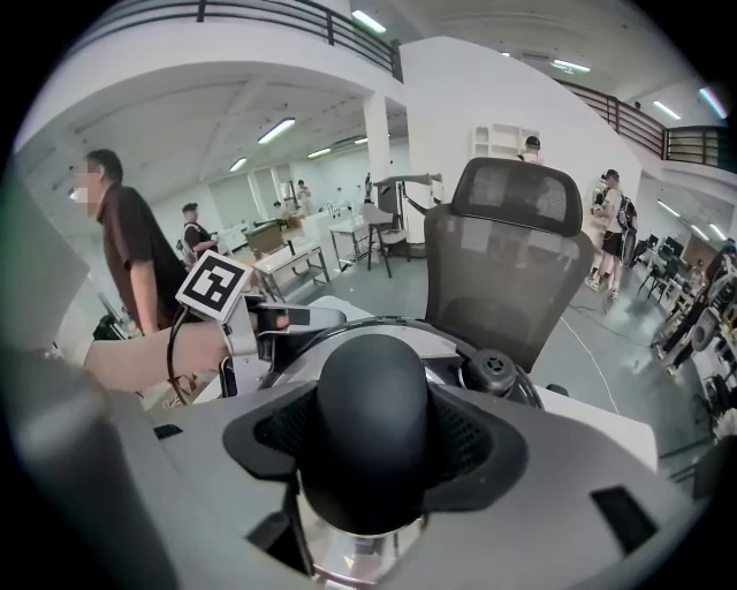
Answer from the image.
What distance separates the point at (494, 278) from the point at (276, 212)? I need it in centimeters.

roughly 696.8 centimeters

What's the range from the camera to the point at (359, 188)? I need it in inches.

224.2 inches.

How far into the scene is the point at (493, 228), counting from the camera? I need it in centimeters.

Around 41.9 centimeters.

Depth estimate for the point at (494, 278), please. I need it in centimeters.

I'd estimate 46.6 centimeters.

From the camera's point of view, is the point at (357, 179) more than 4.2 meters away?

yep

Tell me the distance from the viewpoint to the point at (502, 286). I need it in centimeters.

It's about 46.0 centimeters away.

